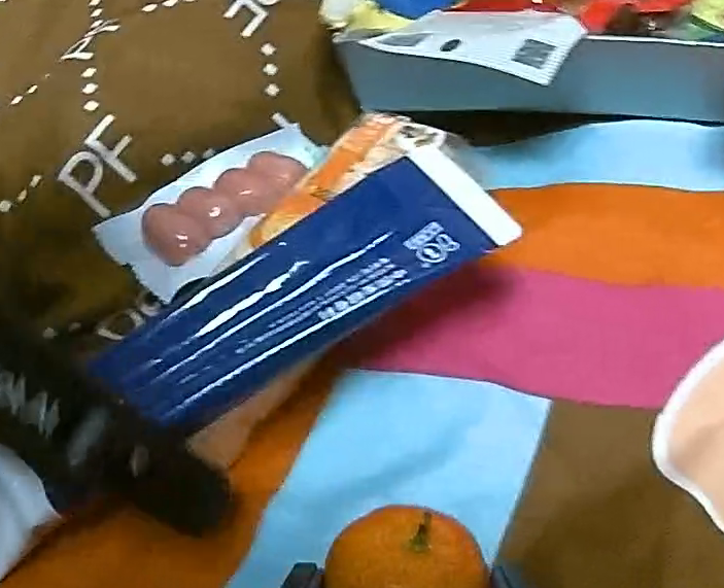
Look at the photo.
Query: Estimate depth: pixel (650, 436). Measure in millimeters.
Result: 192
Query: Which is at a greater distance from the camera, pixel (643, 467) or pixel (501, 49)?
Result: pixel (501, 49)
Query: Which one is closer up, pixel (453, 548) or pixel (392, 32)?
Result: pixel (453, 548)
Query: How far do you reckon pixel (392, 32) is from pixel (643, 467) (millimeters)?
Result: 181
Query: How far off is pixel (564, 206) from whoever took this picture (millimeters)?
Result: 237
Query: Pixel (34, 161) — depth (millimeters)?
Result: 272
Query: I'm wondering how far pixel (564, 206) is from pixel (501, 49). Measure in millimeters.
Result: 55
